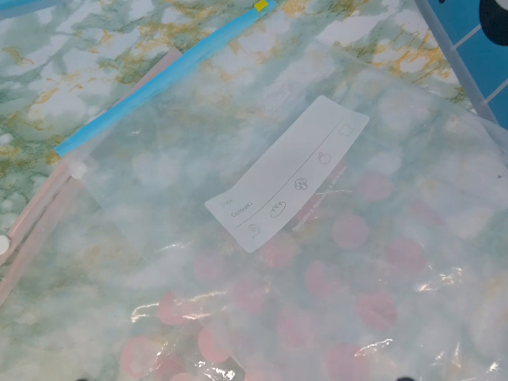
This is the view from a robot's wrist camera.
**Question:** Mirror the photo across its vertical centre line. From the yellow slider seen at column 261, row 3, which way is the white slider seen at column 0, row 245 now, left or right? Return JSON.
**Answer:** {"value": "right"}

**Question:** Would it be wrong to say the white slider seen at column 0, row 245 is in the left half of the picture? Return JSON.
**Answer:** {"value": "no"}

